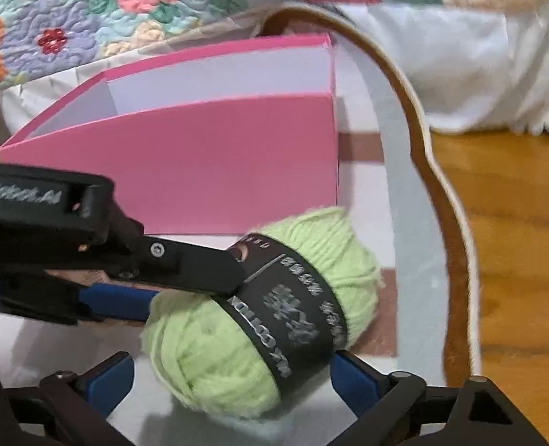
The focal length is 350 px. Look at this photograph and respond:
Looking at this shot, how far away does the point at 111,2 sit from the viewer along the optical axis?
412 mm

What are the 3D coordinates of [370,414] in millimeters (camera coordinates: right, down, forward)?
(23, 42, 69)

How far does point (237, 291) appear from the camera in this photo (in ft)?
0.441

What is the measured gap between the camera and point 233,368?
126 mm

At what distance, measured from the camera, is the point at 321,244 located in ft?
0.479

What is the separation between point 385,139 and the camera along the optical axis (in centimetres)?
36.0

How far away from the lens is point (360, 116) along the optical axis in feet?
1.285

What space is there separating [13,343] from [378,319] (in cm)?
26.4

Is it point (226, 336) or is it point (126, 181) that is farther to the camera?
point (126, 181)

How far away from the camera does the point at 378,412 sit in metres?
0.069

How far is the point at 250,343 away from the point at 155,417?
0.286ft

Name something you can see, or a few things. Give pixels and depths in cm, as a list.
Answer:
- pink box (188,162): 22.6 cm

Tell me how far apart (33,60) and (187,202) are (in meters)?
0.405

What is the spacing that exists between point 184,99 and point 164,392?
336 mm

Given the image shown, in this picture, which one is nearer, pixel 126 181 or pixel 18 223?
pixel 18 223

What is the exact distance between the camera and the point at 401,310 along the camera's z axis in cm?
20.2

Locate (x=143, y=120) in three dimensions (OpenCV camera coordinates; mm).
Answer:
(-81, -67, 207)

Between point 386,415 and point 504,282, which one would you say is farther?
point 504,282
